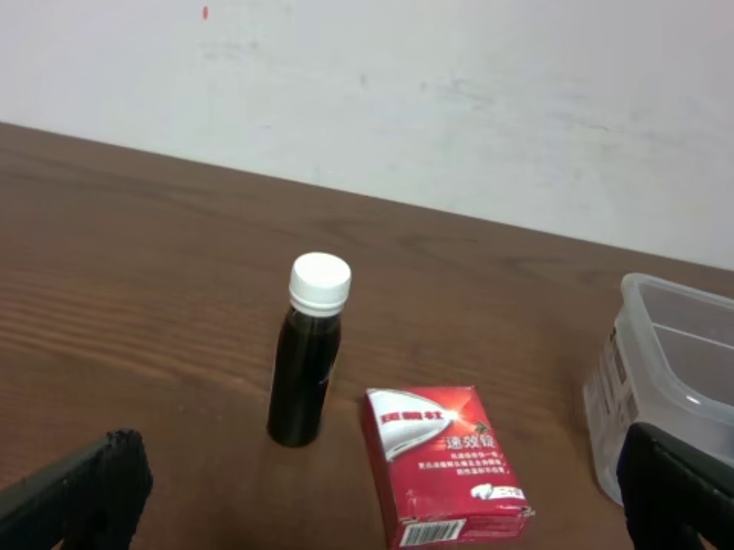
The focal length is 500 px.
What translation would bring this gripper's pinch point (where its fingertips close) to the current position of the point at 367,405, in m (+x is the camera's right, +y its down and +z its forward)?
(0.000, 0.043, 0.196)

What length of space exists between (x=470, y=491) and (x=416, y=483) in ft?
0.09

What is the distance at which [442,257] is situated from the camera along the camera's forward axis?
0.52m

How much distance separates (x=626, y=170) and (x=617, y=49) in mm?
134

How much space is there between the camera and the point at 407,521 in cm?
23.2

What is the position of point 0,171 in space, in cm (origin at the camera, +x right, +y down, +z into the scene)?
(-35.5, -10.0, 48.0)

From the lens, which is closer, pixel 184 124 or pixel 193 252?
pixel 193 252

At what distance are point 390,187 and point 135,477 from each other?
0.52 m

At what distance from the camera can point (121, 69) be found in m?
0.53

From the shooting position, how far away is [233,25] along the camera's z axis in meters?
0.51

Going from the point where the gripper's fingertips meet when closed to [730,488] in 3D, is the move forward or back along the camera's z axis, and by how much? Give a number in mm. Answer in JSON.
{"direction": "back", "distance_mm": 29}

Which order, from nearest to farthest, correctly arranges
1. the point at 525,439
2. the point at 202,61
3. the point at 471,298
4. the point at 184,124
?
the point at 525,439
the point at 471,298
the point at 202,61
the point at 184,124

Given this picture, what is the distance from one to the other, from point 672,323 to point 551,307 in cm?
15.6

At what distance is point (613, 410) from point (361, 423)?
155 mm

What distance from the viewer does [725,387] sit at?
34.7 cm

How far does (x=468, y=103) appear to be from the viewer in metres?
0.54

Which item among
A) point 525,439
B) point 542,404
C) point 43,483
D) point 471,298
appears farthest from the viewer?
point 471,298

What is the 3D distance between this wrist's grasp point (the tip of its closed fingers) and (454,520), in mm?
170

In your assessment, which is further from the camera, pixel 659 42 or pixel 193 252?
pixel 659 42

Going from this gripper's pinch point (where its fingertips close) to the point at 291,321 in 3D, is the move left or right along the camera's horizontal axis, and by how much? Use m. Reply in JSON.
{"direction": "left", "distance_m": 0.038}

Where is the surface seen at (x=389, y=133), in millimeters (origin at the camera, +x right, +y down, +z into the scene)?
(25, -158, 556)

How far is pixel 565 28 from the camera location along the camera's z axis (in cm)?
49.2

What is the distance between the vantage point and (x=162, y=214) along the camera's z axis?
0.47 metres

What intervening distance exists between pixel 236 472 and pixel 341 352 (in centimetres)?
12.2

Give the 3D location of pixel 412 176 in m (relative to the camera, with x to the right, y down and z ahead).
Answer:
(0.053, -0.115, 0.581)

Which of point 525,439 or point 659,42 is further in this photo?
point 659,42

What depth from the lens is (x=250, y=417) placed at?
0.996ft
